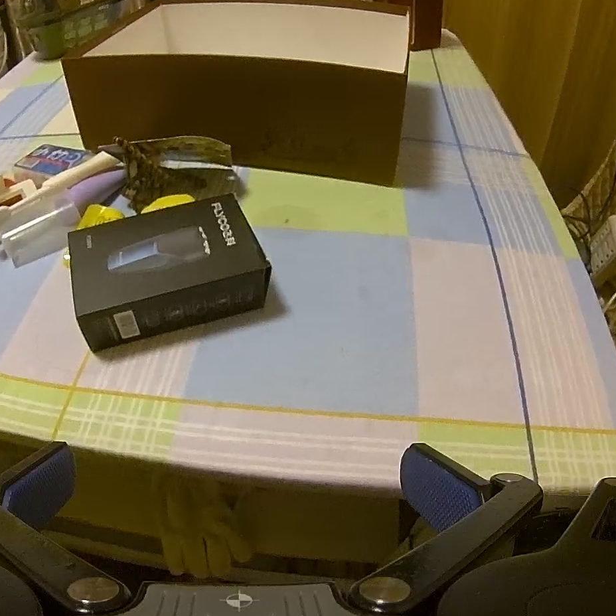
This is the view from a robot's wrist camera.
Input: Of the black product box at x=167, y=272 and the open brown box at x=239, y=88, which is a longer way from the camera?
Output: open brown box
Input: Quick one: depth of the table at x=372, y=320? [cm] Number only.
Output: 33.6
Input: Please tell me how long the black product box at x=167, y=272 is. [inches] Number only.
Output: 5.1
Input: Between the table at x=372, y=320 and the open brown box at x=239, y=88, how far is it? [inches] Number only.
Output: 9.4
